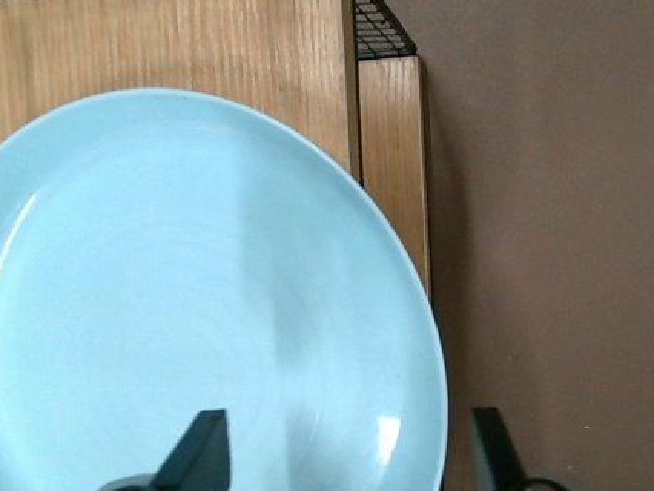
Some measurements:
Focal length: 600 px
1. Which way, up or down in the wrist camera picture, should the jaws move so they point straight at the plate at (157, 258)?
Nudge it up.
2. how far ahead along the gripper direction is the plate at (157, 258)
36 millimeters in the pointing direction.
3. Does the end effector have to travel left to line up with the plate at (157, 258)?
yep
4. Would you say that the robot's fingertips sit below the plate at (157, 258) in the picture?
Yep.
